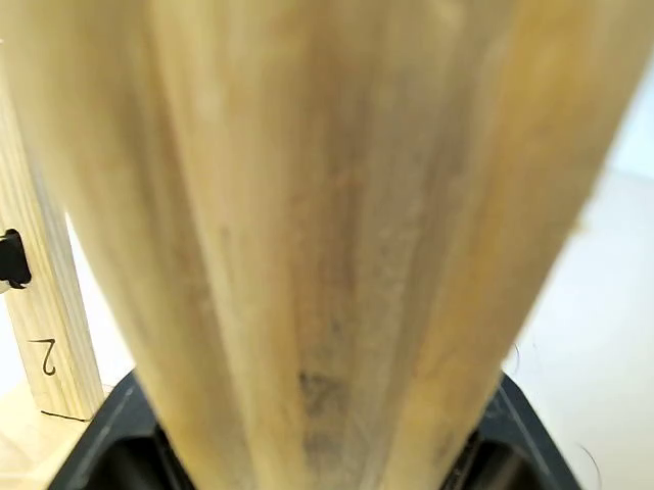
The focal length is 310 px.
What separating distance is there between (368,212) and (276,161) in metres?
0.022

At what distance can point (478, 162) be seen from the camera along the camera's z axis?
60 mm

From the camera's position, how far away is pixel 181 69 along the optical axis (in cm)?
6.3

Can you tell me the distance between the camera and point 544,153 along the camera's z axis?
0.062 meters

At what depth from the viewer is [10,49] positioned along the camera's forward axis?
0.079m

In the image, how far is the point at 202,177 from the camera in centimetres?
6.6

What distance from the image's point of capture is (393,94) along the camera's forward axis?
6.5 centimetres

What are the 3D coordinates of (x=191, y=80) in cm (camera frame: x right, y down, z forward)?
(-2.8, -3.8, 6.4)

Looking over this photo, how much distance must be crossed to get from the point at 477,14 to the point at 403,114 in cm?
2.6

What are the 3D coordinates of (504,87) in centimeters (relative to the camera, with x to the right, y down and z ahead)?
(3.4, -3.4, 5.9)

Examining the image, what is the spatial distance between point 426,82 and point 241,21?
40mm

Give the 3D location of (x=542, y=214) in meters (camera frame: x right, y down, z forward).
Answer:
(0.047, -0.011, 0.068)

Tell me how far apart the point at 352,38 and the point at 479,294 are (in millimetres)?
59

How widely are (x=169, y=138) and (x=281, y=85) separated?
26mm

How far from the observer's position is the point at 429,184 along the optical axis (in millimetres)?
63

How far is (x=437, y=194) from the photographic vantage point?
0.063 m

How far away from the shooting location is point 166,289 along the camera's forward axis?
0.069 m

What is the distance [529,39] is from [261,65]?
5.2 cm
